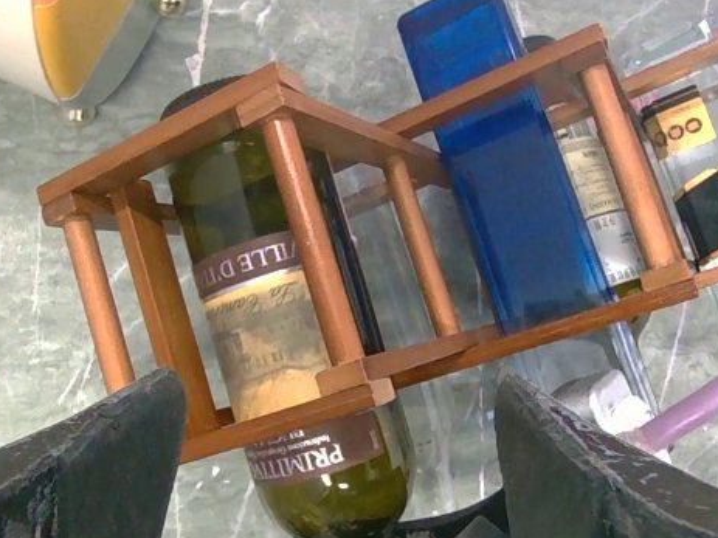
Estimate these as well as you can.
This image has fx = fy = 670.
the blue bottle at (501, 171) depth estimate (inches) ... 14.4
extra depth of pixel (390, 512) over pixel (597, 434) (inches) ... 7.0
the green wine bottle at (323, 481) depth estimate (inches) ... 10.6
